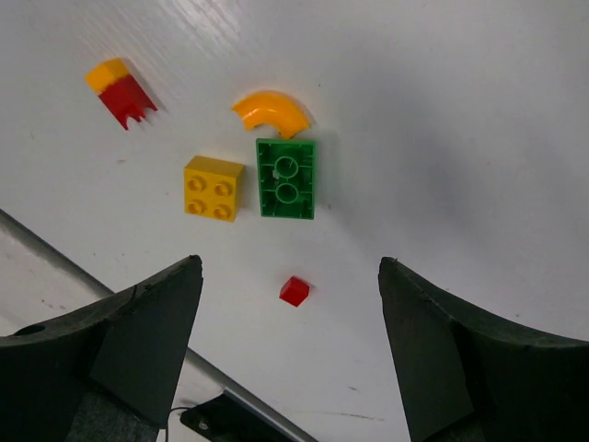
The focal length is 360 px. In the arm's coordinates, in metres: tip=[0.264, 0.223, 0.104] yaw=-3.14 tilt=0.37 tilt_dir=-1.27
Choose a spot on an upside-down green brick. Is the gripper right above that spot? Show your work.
Upside-down green brick: pixel (287, 177)
Spot straight below the gripper: (307, 193)
Error right in the picture ≈ -0.010 m
Error up in the picture ≈ 0.011 m
Picture right, in the arm's axes = (cos(yaw), sin(yaw)) = (cos(-3.14), sin(-3.14)) = (-1.000, -0.002)
Picture up, in the arm's axes = (-sin(yaw), cos(yaw)) = (0.002, -1.000)
Move = error right × picture right + error up × picture up = -0.010 × (-1.000, -0.002) + 0.011 × (0.002, -1.000) = (0.010, -0.011) m
New position = tip + move = (0.264, 0.223) + (0.010, -0.011) = (0.274, 0.212) m
Length of the move = √(0.010² + (-0.011)²) = 0.015 m
Lined up (within 0.02 m)? 0.015 < 0.02, so yes
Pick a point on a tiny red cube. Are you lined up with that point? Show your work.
Tiny red cube: pixel (294, 291)
Spot straight below the gripper: (307, 193)
Error right in the picture ≈ -0.010 m
Error up in the picture ≈ -0.086 m
Picture right, in the arm's axes = (cos(yaw), sin(yaw)) = (cos(-3.14), sin(-3.14)) = (-1.000, -0.002)
Picture up, in the arm's axes = (-sin(yaw), cos(yaw)) = (0.002, -1.000)
Move = error right × picture right + error up × picture up = -0.010 × (-1.000, -0.002) + (-0.086) × (0.002, -1.000) = (0.010, 0.086) m
New position = tip + move = (0.264, 0.223) + (0.010, 0.086) = (0.274, 0.309) m
Length of the move = √(0.010² + 0.086²) = 0.087 m
Lined up (within 0.02 m)? 0.087 ≥ 0.02, so no
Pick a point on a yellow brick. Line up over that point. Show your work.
Yellow brick: pixel (213, 188)
Spot straight below the gripper: (307, 193)
Error right in the picture ≈ -0.054 m
Error up in the picture ≈ 0.001 m
Picture right, in the arm's axes = (cos(yaw), sin(yaw)) = (cos(-3.14), sin(-3.14)) = (-1.000, -0.002)
Picture up, in the arm's axes = (-sin(yaw), cos(yaw)) = (0.002, -1.000)
Move = error right × picture right + error up × picture up = -0.054 × (-1.000, -0.002) + 0.001 × (0.002, -1.000) = (0.054, -0.001) m
New position = tip + move = (0.264, 0.223) + (0.054, -0.001) = (0.318, 0.222) m
Length of the move = √(0.054² + (-0.001)²) = 0.054 m
Lined up before moving (within 0.02 m)? 0.054 ≥ 0.02, so no
